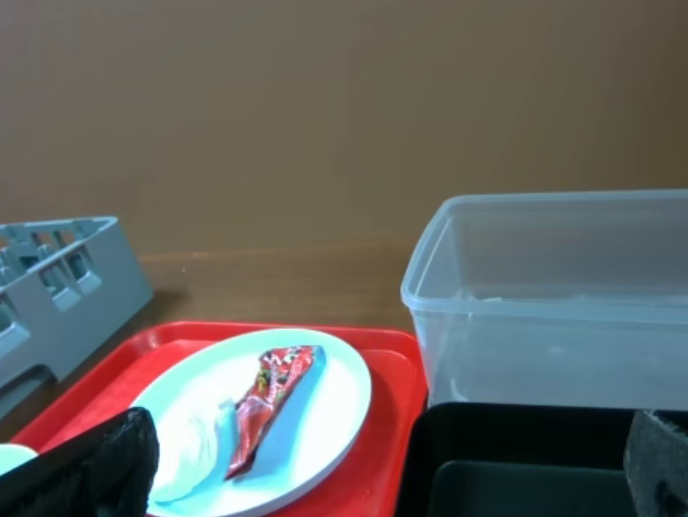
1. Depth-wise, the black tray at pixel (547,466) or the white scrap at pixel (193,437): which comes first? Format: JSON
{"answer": "black tray"}
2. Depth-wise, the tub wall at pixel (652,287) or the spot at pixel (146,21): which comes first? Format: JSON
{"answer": "tub wall at pixel (652,287)"}
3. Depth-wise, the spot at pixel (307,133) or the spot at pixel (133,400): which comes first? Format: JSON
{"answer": "spot at pixel (133,400)"}
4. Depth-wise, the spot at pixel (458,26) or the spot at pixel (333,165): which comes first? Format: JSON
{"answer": "spot at pixel (458,26)"}
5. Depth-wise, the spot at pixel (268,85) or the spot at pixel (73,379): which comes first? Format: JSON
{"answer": "spot at pixel (73,379)"}
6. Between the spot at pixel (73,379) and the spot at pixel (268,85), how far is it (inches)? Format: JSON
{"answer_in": 14.6}
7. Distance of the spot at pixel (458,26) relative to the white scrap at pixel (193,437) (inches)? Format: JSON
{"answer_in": 18.2}
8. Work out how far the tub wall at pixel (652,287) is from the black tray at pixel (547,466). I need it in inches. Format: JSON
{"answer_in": 8.4}
